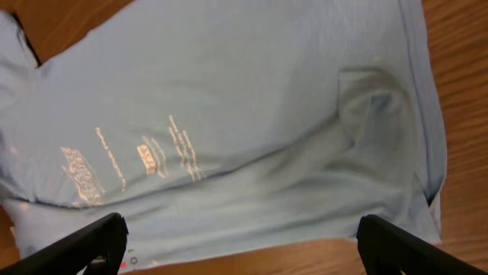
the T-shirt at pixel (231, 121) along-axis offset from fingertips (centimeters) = 19
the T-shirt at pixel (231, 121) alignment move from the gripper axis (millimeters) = left 13, down 29
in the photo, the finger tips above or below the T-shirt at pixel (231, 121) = below
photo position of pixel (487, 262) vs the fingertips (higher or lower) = lower
